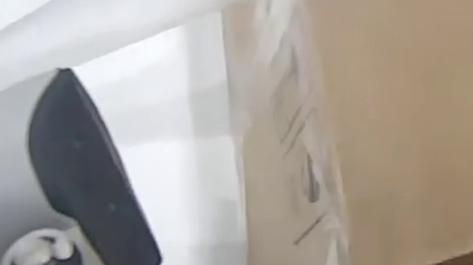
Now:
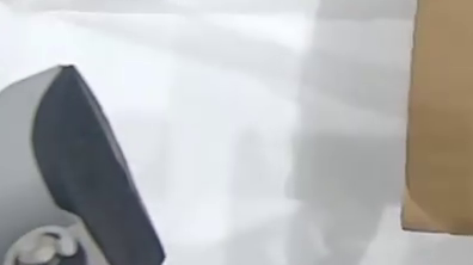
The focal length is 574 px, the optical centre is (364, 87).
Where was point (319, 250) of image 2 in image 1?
out of view
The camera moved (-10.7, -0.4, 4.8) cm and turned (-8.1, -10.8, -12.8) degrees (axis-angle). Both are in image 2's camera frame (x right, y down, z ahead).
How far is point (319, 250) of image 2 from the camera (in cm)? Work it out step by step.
In image 1: out of view, so can't triangulate
Depth by eye ≈ 23.0 cm
